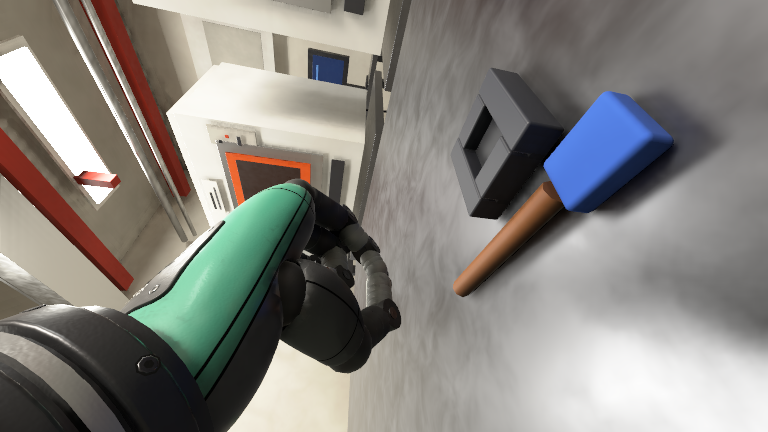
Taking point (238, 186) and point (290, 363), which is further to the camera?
point (290, 363)

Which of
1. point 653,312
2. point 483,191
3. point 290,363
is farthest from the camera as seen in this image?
point 290,363

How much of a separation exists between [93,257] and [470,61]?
4461 millimetres

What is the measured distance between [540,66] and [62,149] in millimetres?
4201

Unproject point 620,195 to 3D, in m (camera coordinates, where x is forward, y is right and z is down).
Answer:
(0.125, 0.105, -0.009)

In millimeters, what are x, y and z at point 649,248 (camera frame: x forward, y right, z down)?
(111, 104, 13)

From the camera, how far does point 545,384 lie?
0.15 meters

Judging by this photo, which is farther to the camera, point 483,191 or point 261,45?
point 261,45

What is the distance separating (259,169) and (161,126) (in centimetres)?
354.7

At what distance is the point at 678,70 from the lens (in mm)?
108

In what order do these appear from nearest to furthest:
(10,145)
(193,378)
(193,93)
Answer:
1. (193,378)
2. (193,93)
3. (10,145)

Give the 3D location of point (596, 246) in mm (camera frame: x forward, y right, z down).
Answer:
(133, 100, 14)

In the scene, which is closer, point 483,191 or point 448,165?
point 483,191

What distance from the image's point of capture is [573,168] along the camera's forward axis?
0.440 ft

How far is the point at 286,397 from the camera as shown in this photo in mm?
3419

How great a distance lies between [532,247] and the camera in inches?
6.92

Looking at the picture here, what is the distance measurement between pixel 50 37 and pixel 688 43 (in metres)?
4.70

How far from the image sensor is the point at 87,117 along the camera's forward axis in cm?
331.5

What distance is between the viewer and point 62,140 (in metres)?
2.76

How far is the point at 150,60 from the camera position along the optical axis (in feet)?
13.28

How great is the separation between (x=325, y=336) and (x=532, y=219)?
12.7 cm

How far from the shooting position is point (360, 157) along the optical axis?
1.70m

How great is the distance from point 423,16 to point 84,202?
15.328ft
